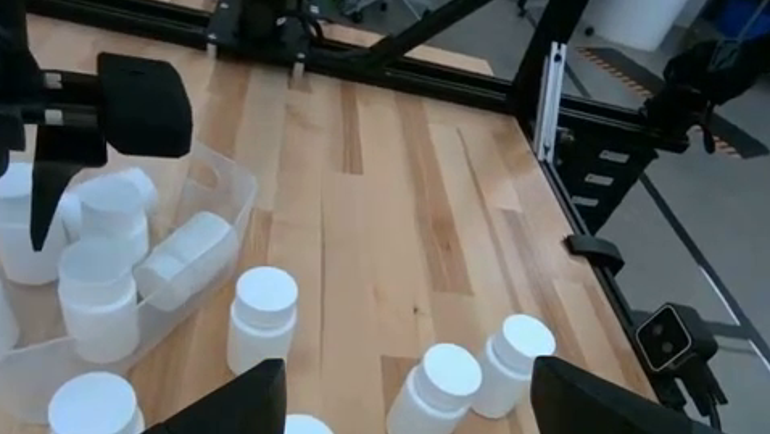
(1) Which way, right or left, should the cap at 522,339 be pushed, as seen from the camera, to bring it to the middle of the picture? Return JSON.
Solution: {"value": "left"}
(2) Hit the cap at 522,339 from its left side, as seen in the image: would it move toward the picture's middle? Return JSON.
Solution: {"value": "no"}
